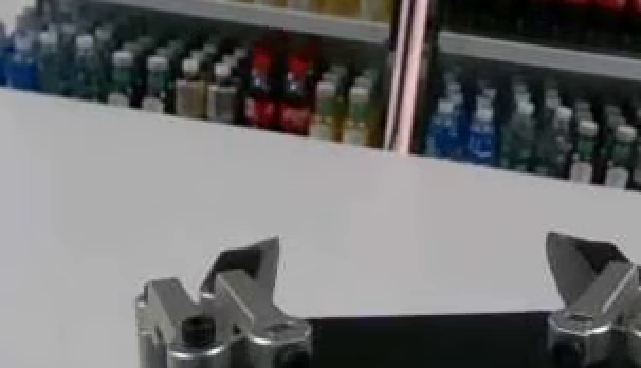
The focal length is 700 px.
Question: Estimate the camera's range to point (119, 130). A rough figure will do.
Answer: around 24 in

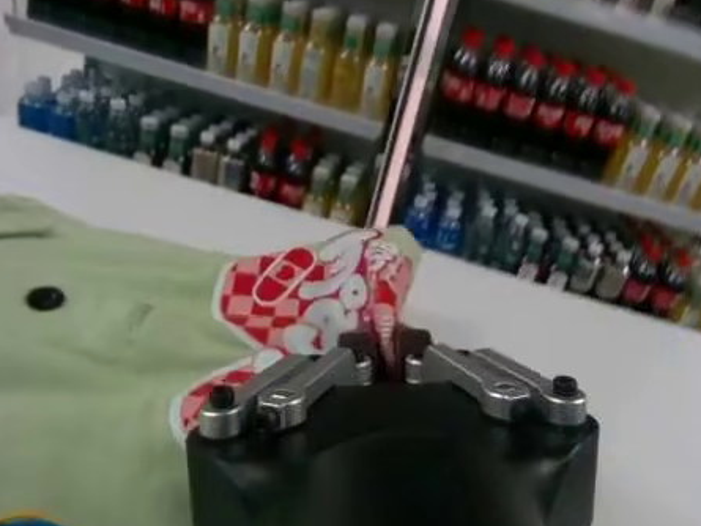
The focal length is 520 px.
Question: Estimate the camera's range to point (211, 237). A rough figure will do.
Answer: around 14 in

